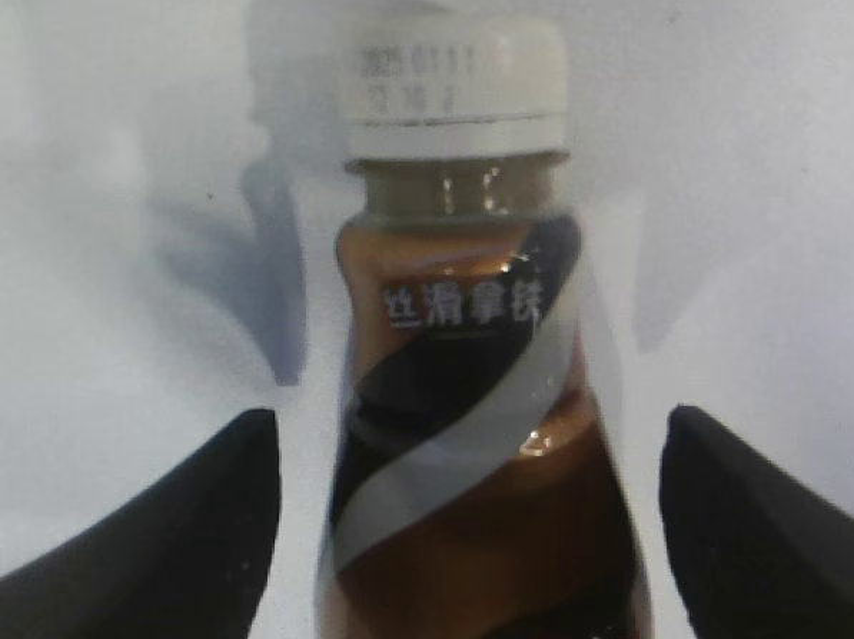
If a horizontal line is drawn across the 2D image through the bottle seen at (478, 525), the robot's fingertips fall above it.
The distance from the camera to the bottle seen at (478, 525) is 0.10 m.
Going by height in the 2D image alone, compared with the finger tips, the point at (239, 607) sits lower.
